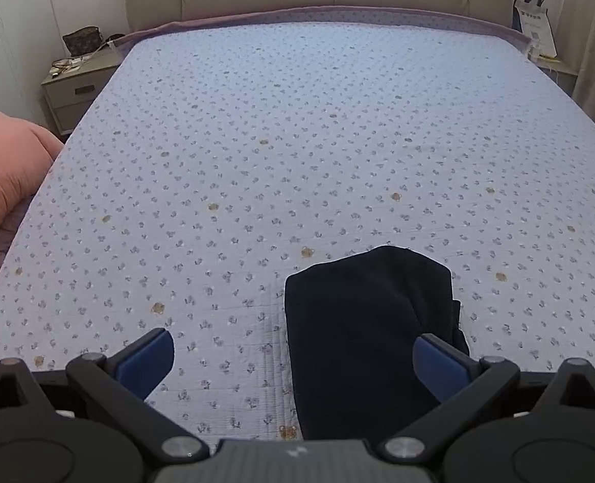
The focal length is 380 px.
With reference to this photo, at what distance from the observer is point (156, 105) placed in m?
0.969

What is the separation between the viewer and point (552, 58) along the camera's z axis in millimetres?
1633

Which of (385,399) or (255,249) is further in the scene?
(255,249)

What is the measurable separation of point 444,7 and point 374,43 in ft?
1.812

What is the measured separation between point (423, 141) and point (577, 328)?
1.799 ft

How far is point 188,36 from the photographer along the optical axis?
136.5 centimetres

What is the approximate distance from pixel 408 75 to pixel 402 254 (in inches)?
32.57

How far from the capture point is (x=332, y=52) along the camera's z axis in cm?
121.6

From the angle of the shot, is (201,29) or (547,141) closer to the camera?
(547,141)

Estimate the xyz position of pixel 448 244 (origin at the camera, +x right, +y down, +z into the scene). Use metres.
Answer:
(0.267, 0.005, 0.638)

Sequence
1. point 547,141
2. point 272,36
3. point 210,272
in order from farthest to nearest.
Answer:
point 272,36 → point 547,141 → point 210,272

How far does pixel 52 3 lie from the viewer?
144.3 cm

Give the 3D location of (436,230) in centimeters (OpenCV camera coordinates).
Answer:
(25.2, -2.0, 66.0)

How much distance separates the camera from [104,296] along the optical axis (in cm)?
55.3

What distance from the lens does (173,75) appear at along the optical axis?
1.106 metres

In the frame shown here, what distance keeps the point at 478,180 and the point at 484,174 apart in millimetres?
32

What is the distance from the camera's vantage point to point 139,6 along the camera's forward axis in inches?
53.62

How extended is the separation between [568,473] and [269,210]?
0.656 meters

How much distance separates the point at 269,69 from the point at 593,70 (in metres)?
1.742

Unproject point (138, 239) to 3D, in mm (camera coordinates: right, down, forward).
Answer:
(-282, -3, 635)

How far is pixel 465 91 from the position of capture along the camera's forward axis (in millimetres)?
1061

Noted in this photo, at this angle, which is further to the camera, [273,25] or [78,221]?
[273,25]

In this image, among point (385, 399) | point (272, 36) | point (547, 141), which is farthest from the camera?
point (272, 36)
